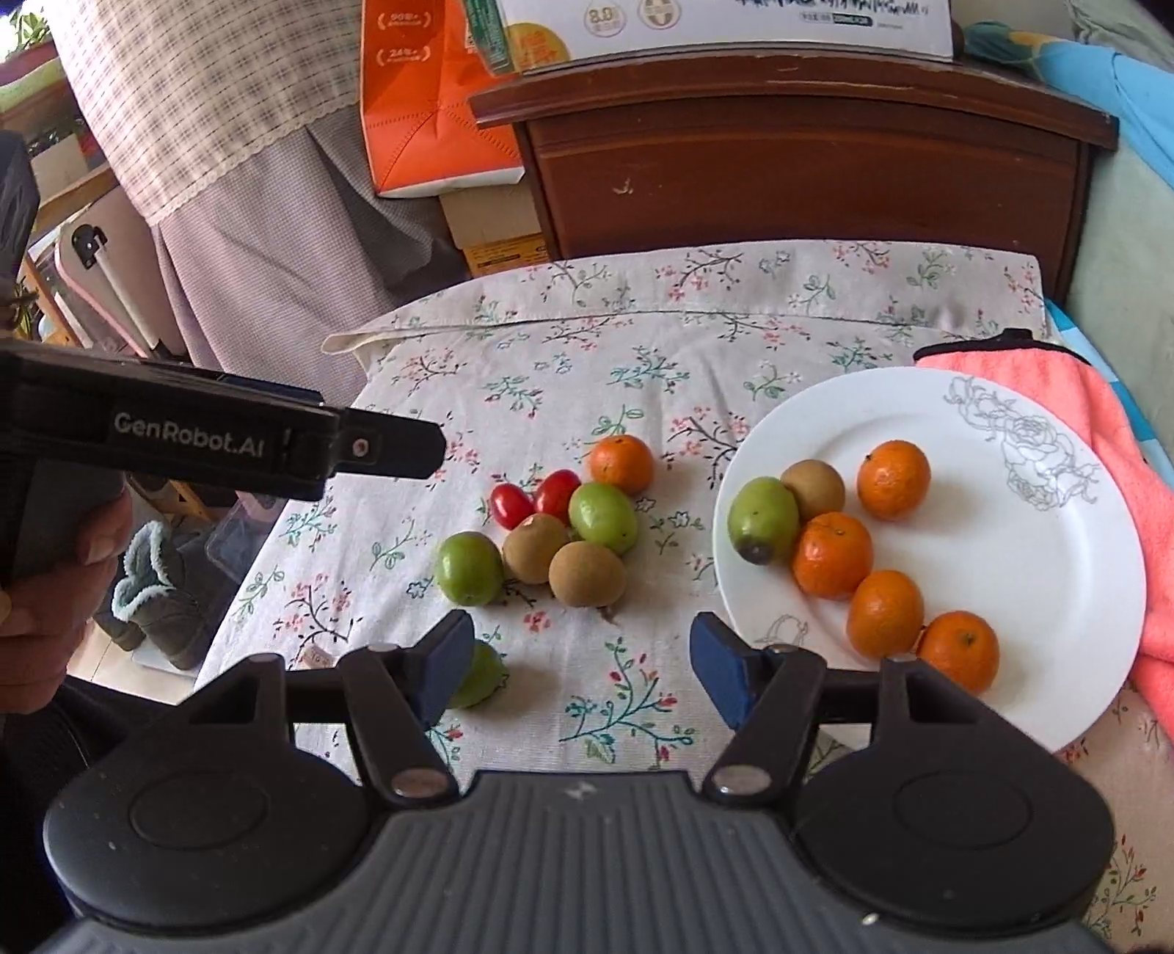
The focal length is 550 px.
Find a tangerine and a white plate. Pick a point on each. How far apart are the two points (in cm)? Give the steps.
Tangerine: pixel (622, 464), depth ~ 24.5 cm
White plate: pixel (1028, 412), depth ~ 20.7 cm
Offset in the image plane ~ 21.2 cm
Depth offset = 24.5 - 20.7 = 3.8 cm
Straight-line distance = sqrt(offset in the image plane**2 + depth offset**2) = sqrt(21.2**2 + 3.8**2) = 21.5 cm
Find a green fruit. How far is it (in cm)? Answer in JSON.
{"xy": [761, 518], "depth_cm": 19.1}
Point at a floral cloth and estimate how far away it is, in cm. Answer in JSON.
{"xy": [661, 353], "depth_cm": 33.5}
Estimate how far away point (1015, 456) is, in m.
0.203
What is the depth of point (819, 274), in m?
0.330
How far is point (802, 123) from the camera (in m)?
0.285
